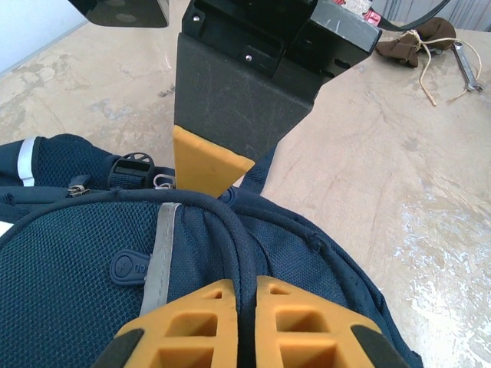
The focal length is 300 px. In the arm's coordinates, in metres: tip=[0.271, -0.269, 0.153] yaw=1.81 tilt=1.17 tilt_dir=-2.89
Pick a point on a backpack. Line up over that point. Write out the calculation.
Backpack: at (86, 215)
Spot straight below the gripper: (249, 295)
Error right in the image: about -0.075 m
Error up in the image: about 0.043 m
Image right, in the arm's axes = (cos(yaw), sin(yaw)) = (cos(1.81), sin(1.81)) = (-0.237, 0.972)
Image up, in the arm's axes = (-sin(yaw), cos(yaw)) = (-0.972, -0.237)
Move = error right * image right + error up * image up = -0.075 * (-0.237, 0.972) + 0.043 * (-0.972, -0.237) = (-0.024, -0.083) m
Goal = tip + move = (0.271, -0.269) + (-0.024, -0.083) = (0.247, -0.352) m
Distance to move = sqrt((-0.024)^2 + (-0.083)^2) = 0.086 m
Lined up before the move (within 0.02 m)? 0.086 >= 0.02, so no
